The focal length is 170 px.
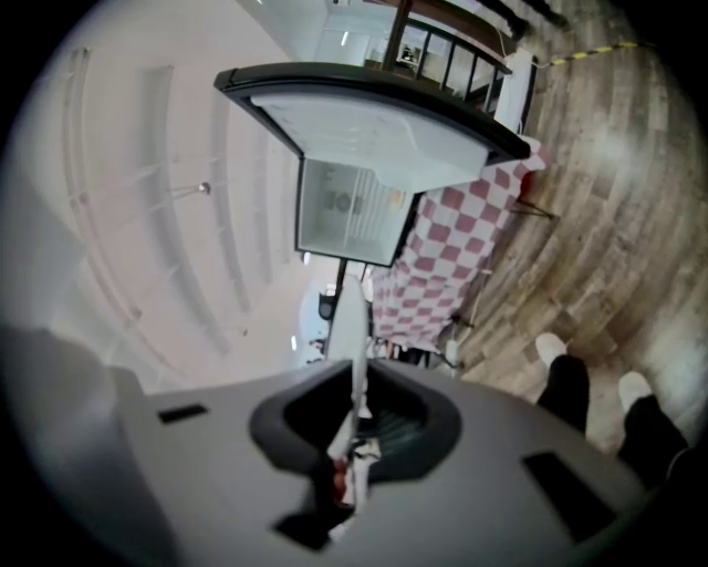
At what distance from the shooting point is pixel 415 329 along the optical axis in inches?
34.73

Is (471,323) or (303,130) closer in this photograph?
(303,130)

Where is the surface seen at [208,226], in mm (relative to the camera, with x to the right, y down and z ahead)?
(-2784, -993, 2424)

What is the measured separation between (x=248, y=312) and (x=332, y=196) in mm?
4352

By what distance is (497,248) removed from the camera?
0.922m

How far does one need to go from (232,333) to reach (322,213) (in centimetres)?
404.5

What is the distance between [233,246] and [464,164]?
169.55 inches

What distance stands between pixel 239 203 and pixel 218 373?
382.1 cm

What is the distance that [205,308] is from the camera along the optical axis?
2577 millimetres

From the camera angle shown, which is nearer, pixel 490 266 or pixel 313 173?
pixel 313 173

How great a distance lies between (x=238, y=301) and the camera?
3.592 meters

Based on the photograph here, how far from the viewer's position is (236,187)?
111.66 inches

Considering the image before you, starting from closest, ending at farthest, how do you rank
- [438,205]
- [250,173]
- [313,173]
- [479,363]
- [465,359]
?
[438,205] < [313,173] < [479,363] < [465,359] < [250,173]

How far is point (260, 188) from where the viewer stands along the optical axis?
3.610 m

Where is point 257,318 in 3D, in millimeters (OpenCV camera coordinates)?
(-2619, 1008, 3911)

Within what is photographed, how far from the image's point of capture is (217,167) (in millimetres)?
2163

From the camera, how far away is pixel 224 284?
3.095m

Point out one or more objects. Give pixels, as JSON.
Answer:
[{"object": "plate", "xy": [351, 333]}]
